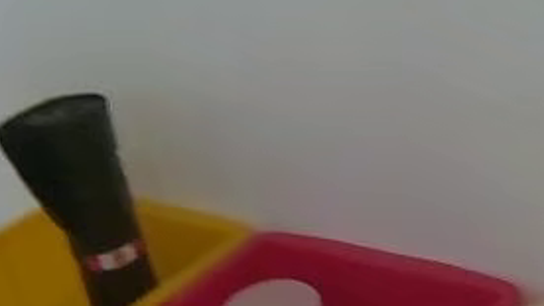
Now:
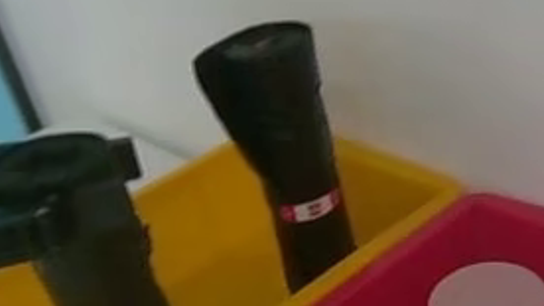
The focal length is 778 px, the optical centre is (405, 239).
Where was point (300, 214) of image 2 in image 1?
[106, 263]
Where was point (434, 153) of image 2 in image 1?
[224, 202]
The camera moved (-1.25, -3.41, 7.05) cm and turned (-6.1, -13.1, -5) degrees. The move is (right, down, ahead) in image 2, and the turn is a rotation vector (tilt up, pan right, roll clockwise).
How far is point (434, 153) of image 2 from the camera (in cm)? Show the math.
Same point in image 1: (224, 202)
Lens distortion: small
Without the rotation = (224, 202) rotated by (6.1, 13.1, 5) degrees = (411, 112)
Disparity in y = 112 − 153 = -41 px
Pixels from centre = 112 − 239 = -127 px
Depth = (focal length × move down − pixels from centre × move ahead) ÷ disparity = (778 × (-3.41) − (-127) × 7.05) ÷ (-41) = (-2652.98 − (-895.35)) ÷ (-41) = -1757.63 ÷ (-41) = 42.9 cm
